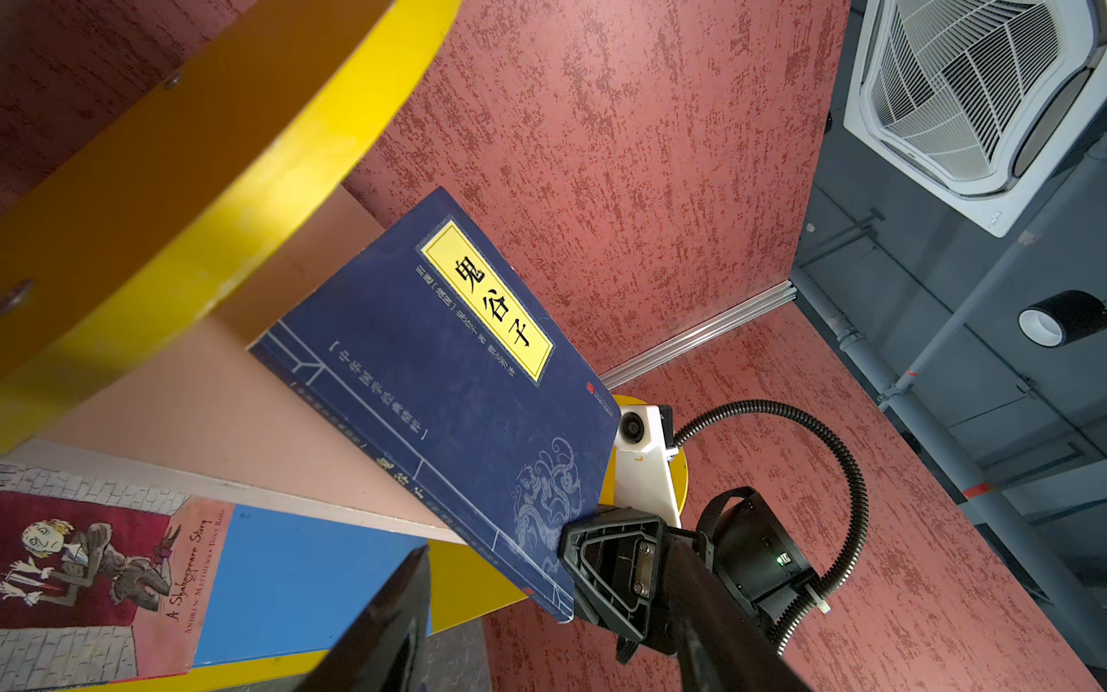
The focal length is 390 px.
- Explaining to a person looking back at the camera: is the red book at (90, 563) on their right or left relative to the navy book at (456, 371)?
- Right.
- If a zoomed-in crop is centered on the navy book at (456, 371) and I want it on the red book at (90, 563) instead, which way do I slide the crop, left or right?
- Left.
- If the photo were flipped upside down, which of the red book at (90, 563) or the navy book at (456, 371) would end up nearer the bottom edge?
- The navy book.
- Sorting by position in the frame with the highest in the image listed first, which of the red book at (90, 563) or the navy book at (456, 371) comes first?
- The navy book.
